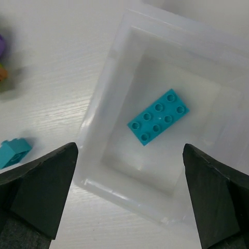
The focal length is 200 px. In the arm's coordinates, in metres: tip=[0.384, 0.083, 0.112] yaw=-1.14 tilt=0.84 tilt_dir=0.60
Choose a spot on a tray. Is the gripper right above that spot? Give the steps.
Tray: at (107, 78)
Spot straight below the gripper: (144, 137)
Error right in the picture ≈ -0.023 m
Error up in the picture ≈ 0.055 m
Picture right, in the arm's axes = (cos(yaw), sin(yaw)) = (cos(-1.14), sin(-1.14)) = (0.418, -0.909)
Picture up, in the arm's axes = (-sin(yaw), cos(yaw)) = (0.909, 0.418)
Move = error right × picture right + error up × picture up = -0.023 × (0.418, -0.909) + 0.055 × (0.909, 0.418) = (0.040, 0.044) m
New position = tip + move = (0.384, 0.083) + (0.040, 0.044) = (0.424, 0.127) m
Distance to move = √(0.040² + 0.044²) = 0.059 m
Lined up (within 0.02 m)? 0.059 ≥ 0.02, so no
